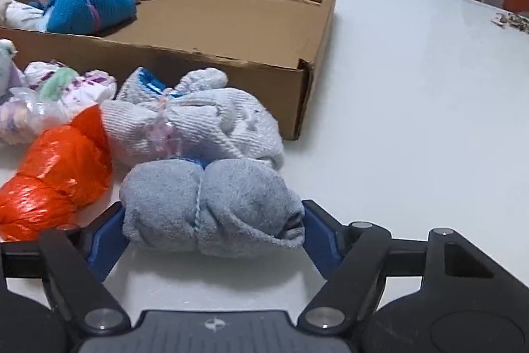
[INFO] physical length of the grey sock at (234, 207): 0.06 metres
[INFO] required jaw opening for the grey sock at (234, 207): 0.03 metres
[INFO] closest between the shallow brown cardboard box and the orange bag at (63, 173): the orange bag
[INFO] depth at the grey sock at (234, 207): 0.12 metres
